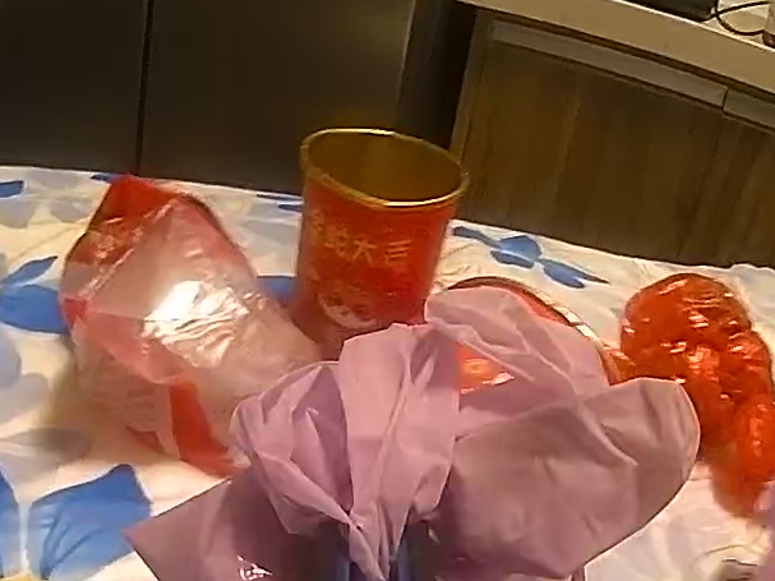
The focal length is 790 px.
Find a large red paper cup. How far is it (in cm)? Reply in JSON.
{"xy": [361, 276], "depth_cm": 28.0}
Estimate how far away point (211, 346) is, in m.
0.238
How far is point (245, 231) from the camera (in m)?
0.417
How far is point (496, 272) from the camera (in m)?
0.426
